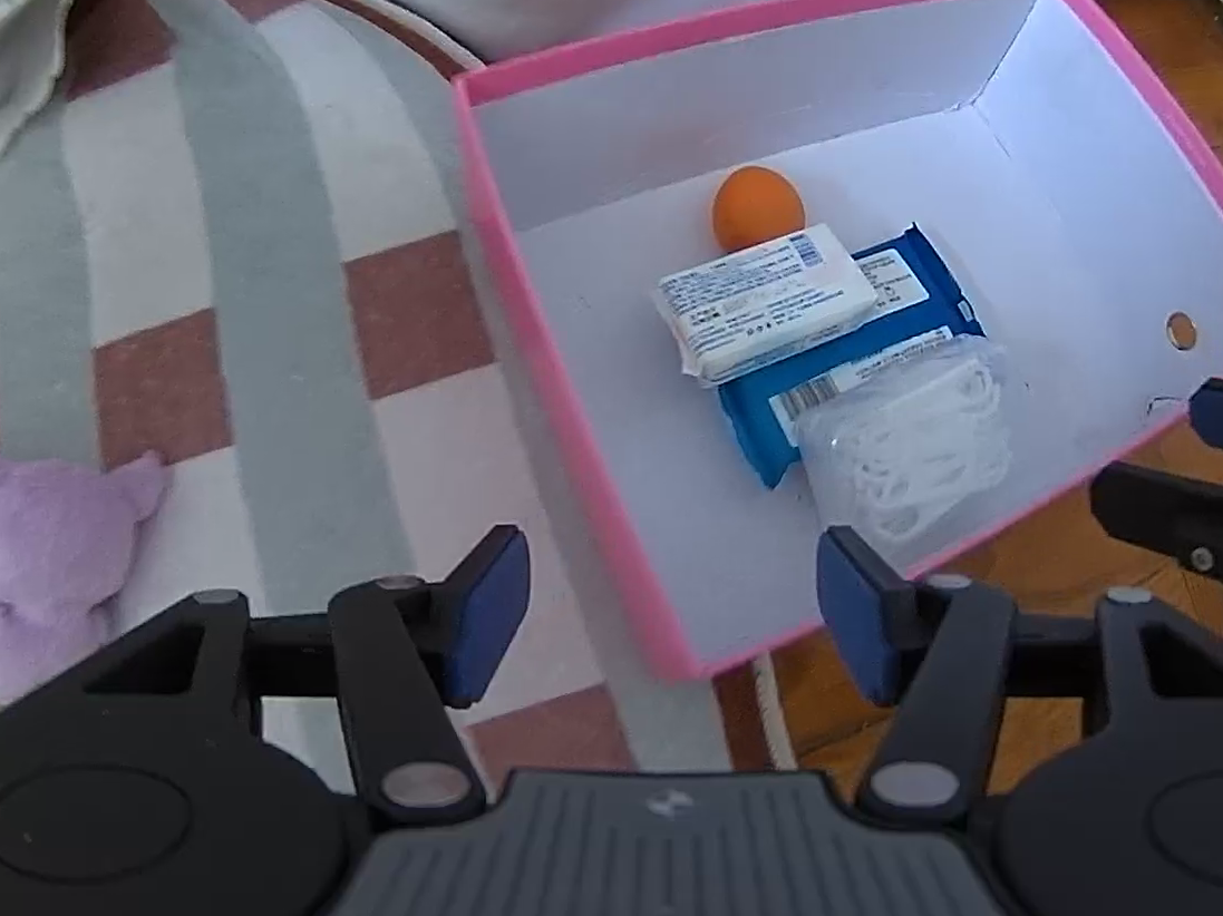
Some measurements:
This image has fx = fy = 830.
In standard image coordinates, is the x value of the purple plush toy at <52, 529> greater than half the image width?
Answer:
No.
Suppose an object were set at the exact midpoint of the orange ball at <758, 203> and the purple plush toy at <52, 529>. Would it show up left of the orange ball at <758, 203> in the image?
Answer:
Yes.
